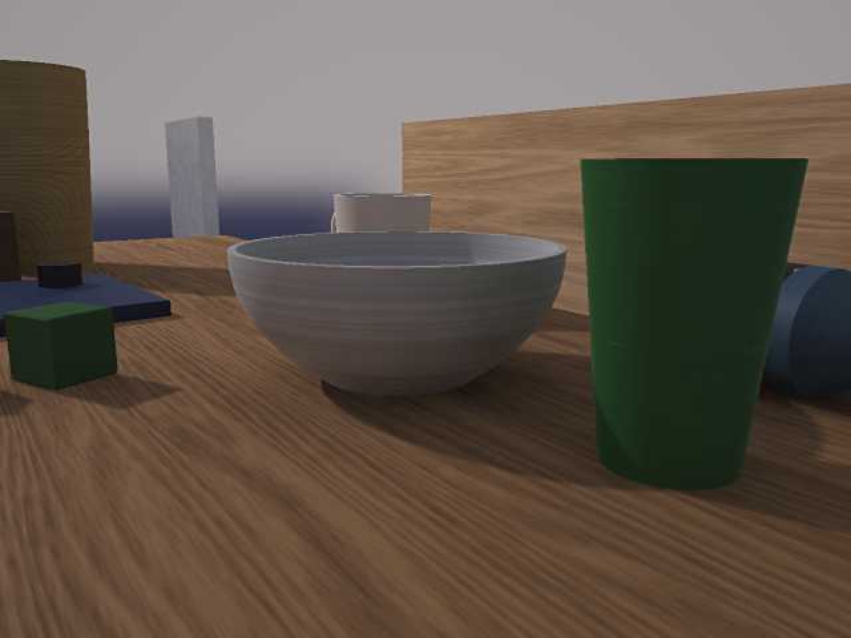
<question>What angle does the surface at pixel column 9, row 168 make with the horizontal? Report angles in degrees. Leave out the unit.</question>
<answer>87</answer>
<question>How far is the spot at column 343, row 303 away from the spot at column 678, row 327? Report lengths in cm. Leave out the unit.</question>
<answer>12</answer>
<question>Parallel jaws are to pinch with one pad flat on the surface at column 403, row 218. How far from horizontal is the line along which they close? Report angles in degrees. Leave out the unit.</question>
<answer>3</answer>
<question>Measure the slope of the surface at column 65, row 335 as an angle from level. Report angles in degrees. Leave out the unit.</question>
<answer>90</answer>
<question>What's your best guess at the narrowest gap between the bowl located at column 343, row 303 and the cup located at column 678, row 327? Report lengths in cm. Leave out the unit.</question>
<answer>4</answer>
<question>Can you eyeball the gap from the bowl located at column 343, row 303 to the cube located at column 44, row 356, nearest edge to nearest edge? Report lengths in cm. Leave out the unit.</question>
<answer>6</answer>
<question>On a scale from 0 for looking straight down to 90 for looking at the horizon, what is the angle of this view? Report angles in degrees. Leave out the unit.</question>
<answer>78</answer>
